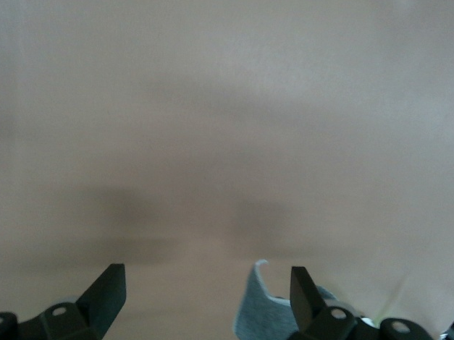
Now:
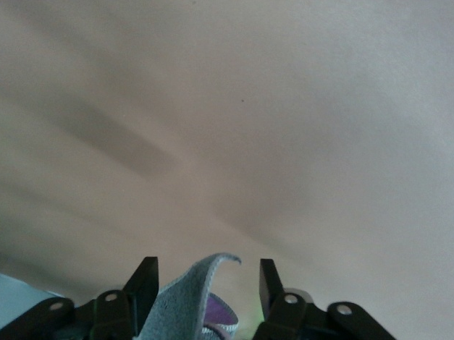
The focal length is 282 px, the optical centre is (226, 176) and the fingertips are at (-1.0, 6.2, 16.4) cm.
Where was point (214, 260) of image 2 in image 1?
[255, 270]
